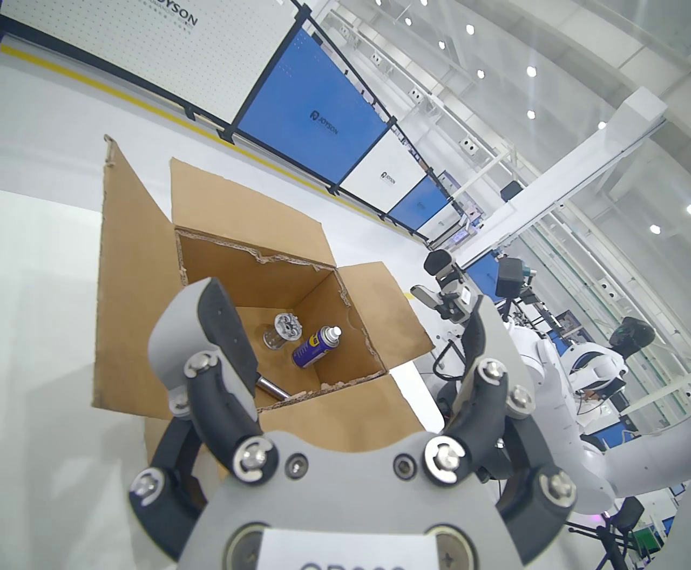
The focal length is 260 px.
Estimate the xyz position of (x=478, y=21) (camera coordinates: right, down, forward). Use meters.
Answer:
(3.081, -6.511, 5.827)

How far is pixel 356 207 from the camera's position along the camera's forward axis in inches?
147.47

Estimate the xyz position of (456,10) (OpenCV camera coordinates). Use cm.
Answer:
(252.5, -669.7, 573.7)

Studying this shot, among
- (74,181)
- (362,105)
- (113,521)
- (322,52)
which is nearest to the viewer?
(113,521)

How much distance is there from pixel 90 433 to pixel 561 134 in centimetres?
863.1

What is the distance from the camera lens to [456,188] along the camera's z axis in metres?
6.003

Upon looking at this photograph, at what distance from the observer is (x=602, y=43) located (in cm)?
459.3

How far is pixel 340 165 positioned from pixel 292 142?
68.7 cm

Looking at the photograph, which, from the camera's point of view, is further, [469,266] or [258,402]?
[469,266]

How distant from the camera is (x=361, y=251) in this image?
2.879 meters

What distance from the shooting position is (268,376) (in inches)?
17.72

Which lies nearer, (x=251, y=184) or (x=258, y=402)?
(x=258, y=402)

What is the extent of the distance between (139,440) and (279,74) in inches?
99.67

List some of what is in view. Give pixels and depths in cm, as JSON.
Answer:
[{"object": "can", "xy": [316, 345], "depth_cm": 48.0}, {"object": "box", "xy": [135, 281], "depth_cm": 17.6}]

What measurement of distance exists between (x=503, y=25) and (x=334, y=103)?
6726 millimetres

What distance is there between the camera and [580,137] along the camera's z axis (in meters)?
5.617

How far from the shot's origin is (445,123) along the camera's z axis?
632.8cm

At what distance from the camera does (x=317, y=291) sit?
553mm
